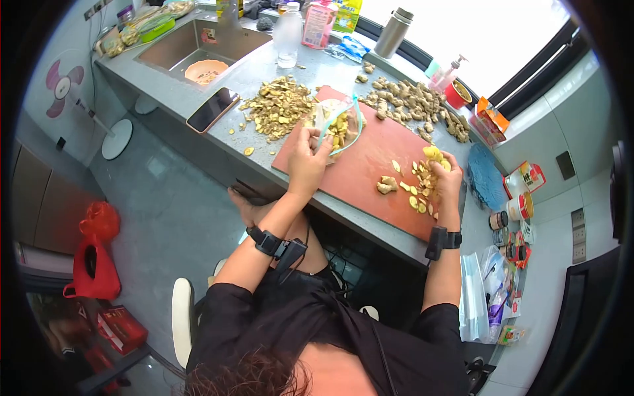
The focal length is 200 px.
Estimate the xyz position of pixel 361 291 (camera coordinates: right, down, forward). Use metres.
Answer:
(0.250, 0.568, 1.058)

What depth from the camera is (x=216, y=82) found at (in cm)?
47.7

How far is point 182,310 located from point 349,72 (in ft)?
4.107

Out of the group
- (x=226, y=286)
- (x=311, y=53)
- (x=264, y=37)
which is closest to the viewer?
(x=226, y=286)

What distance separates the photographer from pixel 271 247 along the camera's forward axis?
0.328 metres

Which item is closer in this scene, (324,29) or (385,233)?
(385,233)

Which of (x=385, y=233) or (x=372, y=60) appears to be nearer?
(x=385, y=233)

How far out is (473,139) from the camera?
0.645 meters

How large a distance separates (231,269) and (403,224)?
37.9cm

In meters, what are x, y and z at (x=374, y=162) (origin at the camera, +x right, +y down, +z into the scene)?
(0.137, -0.076, 0.480)

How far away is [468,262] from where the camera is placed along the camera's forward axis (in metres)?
0.451

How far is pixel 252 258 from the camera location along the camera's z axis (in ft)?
1.038

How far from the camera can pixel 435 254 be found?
1.114ft

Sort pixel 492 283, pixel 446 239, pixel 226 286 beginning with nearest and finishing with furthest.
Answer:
1. pixel 226 286
2. pixel 446 239
3. pixel 492 283

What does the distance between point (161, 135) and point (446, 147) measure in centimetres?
161.2

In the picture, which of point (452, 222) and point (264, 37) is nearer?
point (452, 222)

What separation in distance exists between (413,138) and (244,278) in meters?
0.562

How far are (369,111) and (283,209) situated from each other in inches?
14.99

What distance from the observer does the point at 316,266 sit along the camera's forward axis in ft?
1.781

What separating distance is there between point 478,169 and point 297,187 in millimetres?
717

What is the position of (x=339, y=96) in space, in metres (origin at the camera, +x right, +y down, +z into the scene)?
(0.060, -0.273, 0.520)

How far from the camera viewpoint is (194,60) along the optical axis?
743mm

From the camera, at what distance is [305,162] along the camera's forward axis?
33.4cm
